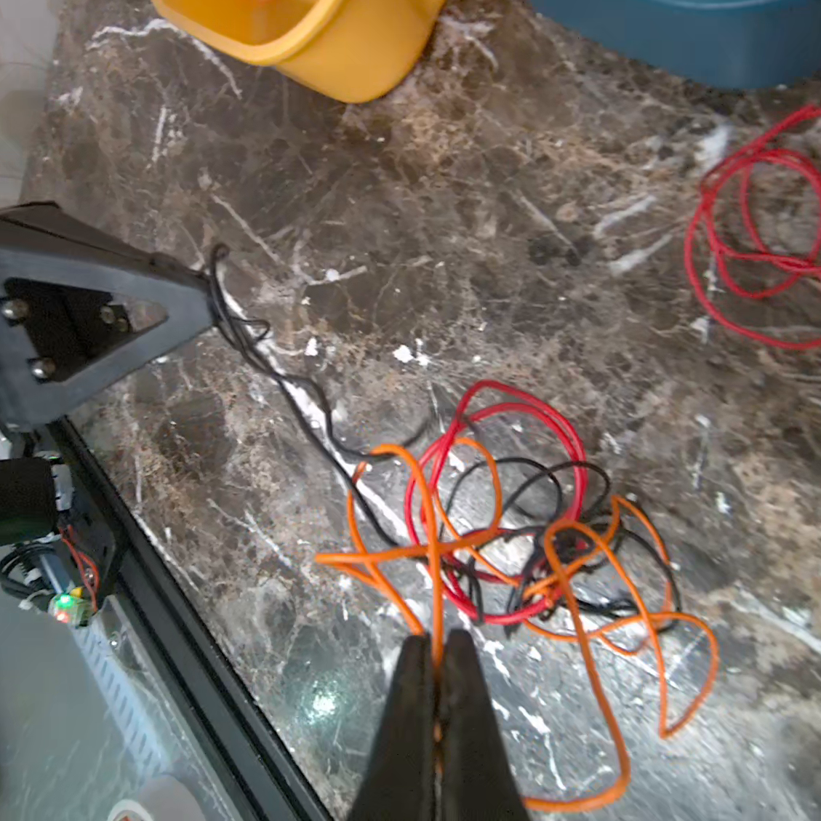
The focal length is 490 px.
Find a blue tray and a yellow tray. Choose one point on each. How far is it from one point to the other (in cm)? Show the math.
Blue tray: at (732, 16), depth ≈ 11.6 cm
Yellow tray: at (339, 34), depth ≈ 19.7 cm
Offset across the image ≈ 12.1 cm
Depth offset = 19.7 - 11.6 = 8.1 cm
Distance = sqrt(offset across the image^2 + depth offset^2) = sqrt(12.1^2 + 8.1^2) = 14.6 cm
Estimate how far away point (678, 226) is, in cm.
17.8
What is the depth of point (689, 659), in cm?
17.2
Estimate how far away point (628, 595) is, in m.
0.183
